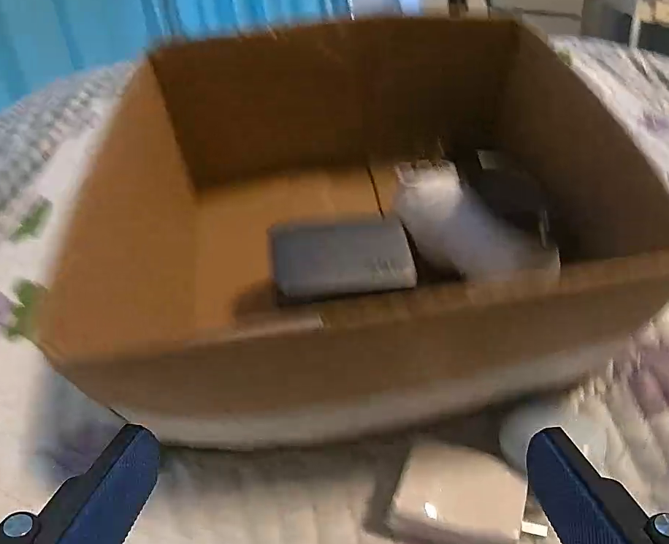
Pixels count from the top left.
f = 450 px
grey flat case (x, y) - (340, 262)
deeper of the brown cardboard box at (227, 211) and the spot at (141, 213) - the brown cardboard box at (227, 211)
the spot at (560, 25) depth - 139 cm
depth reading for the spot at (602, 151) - 17 cm
